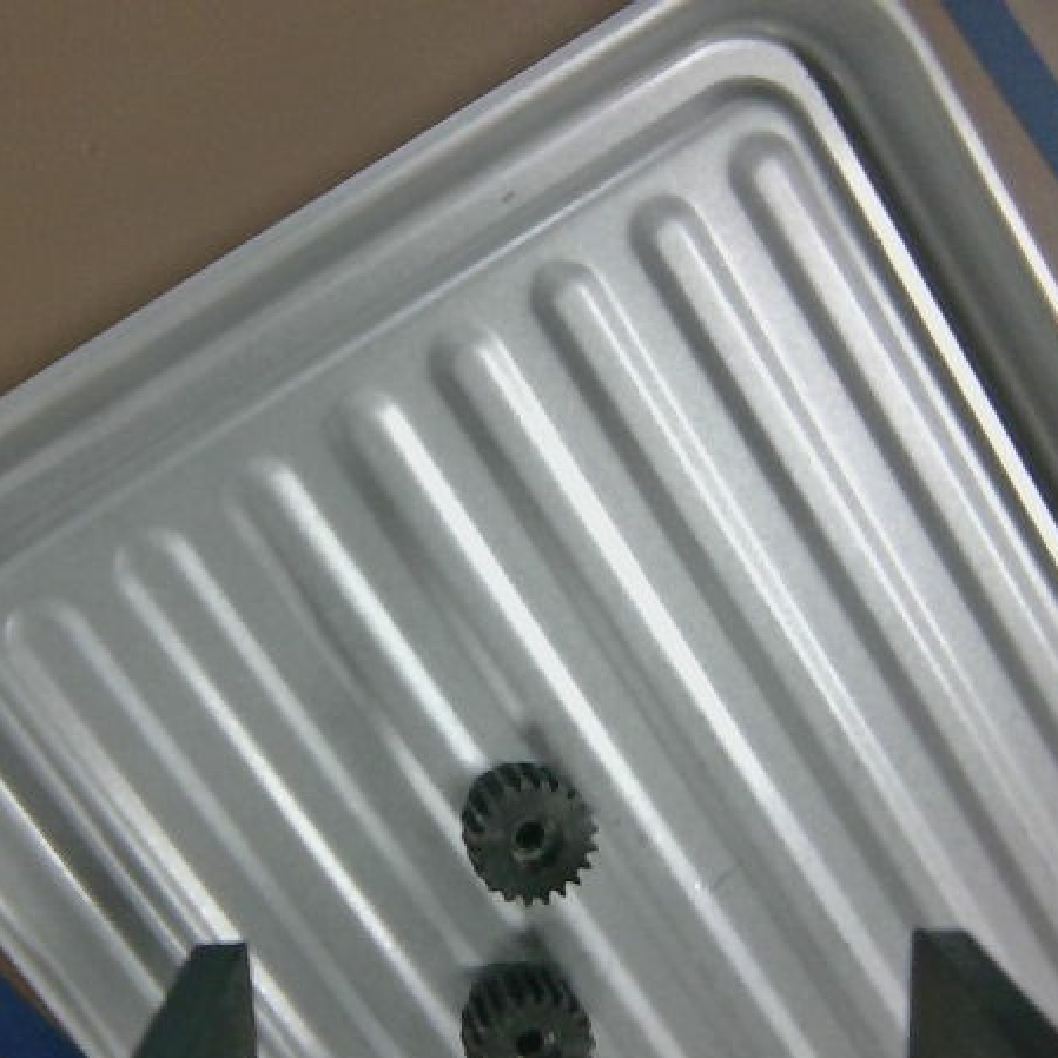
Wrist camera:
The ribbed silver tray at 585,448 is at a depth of 184 mm.
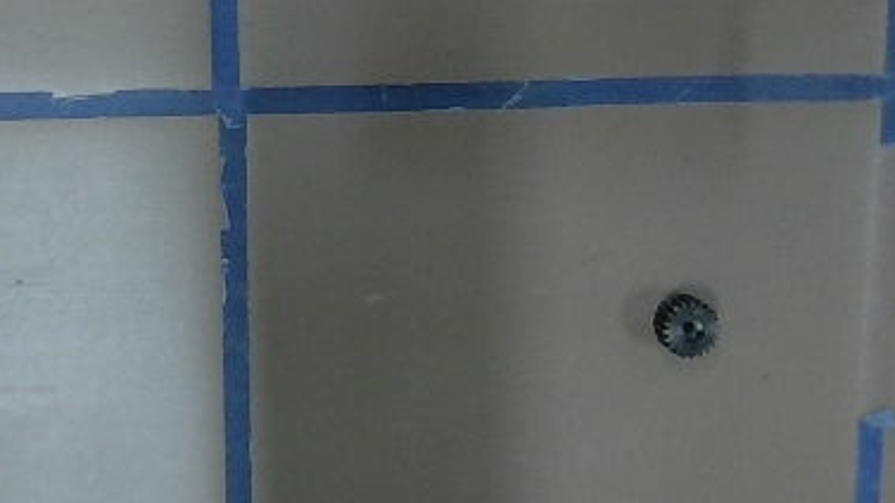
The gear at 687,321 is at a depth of 406 mm.
